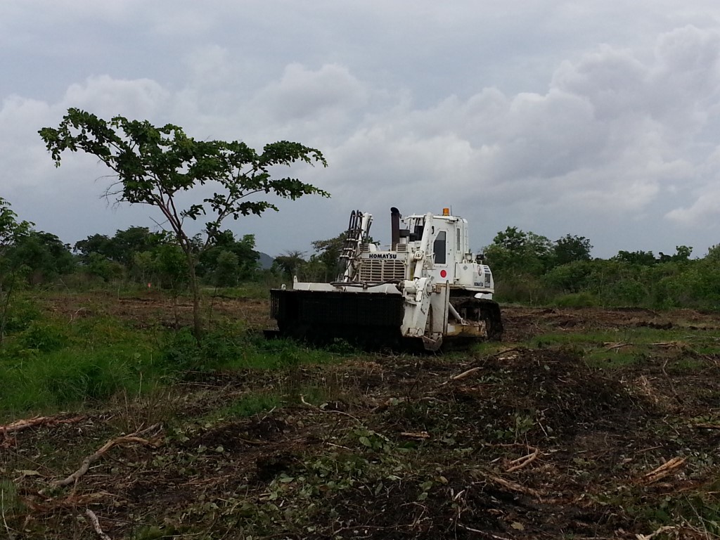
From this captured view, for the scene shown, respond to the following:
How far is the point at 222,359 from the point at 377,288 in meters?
3.51

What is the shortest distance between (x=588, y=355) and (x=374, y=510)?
32.9ft

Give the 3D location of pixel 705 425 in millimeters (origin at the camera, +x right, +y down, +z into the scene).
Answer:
(3580, 1613, 7812)

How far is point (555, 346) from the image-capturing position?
16.3 m

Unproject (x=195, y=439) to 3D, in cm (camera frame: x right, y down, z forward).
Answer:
(-151, 156, 692)

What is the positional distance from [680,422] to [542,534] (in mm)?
3950

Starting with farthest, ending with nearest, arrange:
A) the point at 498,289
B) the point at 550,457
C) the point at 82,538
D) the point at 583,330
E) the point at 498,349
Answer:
the point at 498,289 > the point at 583,330 > the point at 498,349 > the point at 550,457 > the point at 82,538

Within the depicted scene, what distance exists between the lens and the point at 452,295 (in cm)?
1596

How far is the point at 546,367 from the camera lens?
9.52 metres

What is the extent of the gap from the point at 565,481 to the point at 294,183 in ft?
26.9

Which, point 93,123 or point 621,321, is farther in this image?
point 621,321

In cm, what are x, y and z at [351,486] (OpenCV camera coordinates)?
(-6, 158, 551)

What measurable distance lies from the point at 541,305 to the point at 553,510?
91.9 ft

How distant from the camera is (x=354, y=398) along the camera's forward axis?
8883mm

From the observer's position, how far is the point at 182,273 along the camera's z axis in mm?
13906

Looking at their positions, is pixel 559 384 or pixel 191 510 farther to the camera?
pixel 559 384

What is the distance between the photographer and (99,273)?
3475 cm

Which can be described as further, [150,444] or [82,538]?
[150,444]

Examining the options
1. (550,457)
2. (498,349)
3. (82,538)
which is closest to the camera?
(82,538)

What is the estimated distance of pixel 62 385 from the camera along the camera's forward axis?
9312 millimetres

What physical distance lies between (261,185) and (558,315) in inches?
592

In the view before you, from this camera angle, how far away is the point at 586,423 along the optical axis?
8039 millimetres

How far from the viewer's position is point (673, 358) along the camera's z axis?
13.7m
